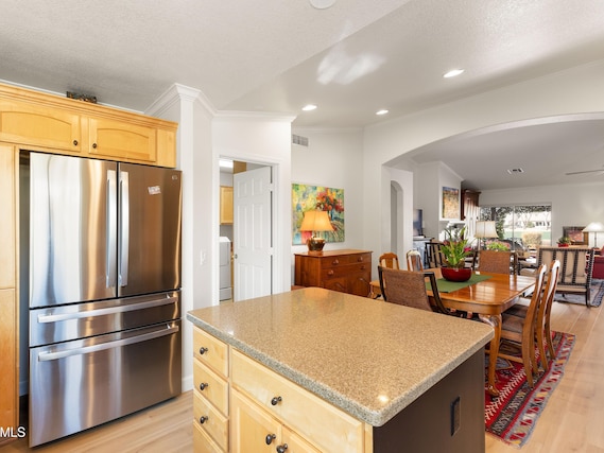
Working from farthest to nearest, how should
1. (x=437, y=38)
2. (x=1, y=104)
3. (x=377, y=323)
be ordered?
1. (x=437, y=38)
2. (x=1, y=104)
3. (x=377, y=323)

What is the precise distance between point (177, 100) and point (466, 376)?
2.75 metres

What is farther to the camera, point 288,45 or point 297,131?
point 297,131

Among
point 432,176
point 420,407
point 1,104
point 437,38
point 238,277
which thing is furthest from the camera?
point 432,176

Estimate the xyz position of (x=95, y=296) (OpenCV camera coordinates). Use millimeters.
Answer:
(-1385, 468, 2060)

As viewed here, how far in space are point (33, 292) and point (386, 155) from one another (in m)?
4.57

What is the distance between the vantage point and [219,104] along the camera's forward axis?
303 cm

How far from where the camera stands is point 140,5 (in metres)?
1.65

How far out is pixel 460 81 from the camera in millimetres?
3456

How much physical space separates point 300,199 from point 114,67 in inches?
113

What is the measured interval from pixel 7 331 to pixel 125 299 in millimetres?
649

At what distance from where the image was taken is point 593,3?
2.31 m

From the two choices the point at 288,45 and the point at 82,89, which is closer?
the point at 288,45

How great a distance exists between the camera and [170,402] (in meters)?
2.42

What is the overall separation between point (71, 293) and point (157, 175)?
973 millimetres

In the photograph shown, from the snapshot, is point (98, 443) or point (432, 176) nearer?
point (98, 443)

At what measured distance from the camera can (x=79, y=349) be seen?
78.4 inches

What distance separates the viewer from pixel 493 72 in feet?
10.9

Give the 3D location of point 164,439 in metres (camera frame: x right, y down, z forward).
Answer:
(-0.88, 1.36, 1.99)

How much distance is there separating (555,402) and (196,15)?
3562mm

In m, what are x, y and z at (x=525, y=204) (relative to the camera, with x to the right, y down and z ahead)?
(7.07, -0.71, 10.35)

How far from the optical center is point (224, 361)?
130 centimetres

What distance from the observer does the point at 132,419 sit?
220 cm
